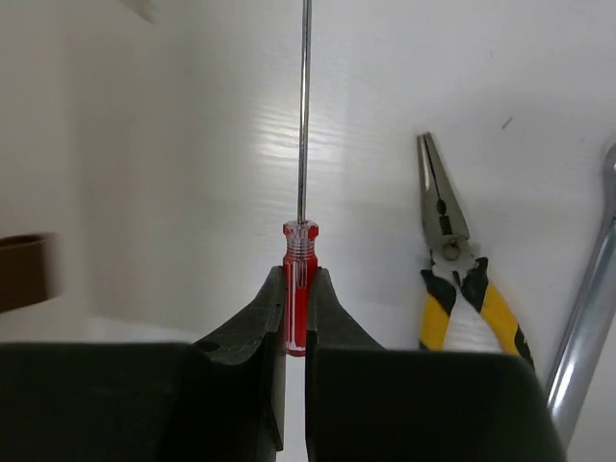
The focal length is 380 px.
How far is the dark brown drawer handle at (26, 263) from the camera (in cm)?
11.9
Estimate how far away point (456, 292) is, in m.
0.198
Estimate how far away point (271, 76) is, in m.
0.199
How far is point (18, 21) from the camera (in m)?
0.214
